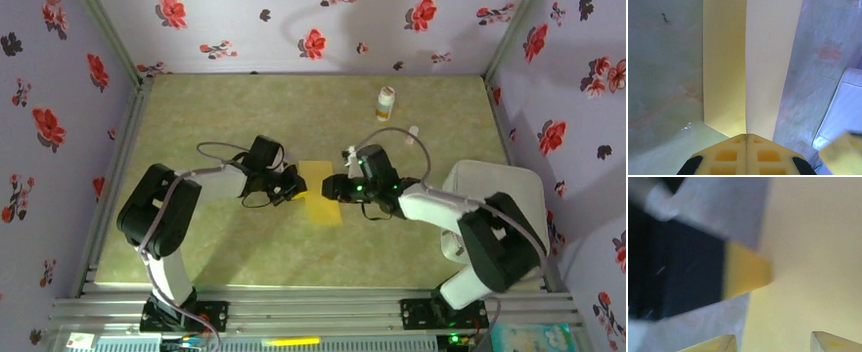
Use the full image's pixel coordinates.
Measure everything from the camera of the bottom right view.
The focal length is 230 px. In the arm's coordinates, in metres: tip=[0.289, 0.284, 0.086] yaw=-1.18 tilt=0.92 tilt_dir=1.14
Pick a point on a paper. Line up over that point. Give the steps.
Paper: pixel (850, 229)
Going straight down, the gripper lands at: (852, 325)
Gap right in the picture ≈ 0.005 m
Gap up in the picture ≈ 0.063 m
Picture right, in the arm's axes = (cos(yaw), sin(yaw)) = (cos(-1.18), sin(-1.18)) = (0.381, -0.925)
Picture up, in the arm's axes = (-sin(yaw), cos(yaw)) = (0.925, 0.381)
Move = gap right × picture right + gap up × picture up = 0.005 × (0.381, -0.925) + 0.063 × (0.925, 0.381) = (0.060, 0.019) m
Goal = tip + move = (0.289, 0.284) + (0.060, 0.019) = (0.349, 0.303) m
Length of the move = √(0.060² + 0.019²) = 0.063 m
Lined up before moving (within 0.02 m)? 0.063 ≥ 0.02, so no
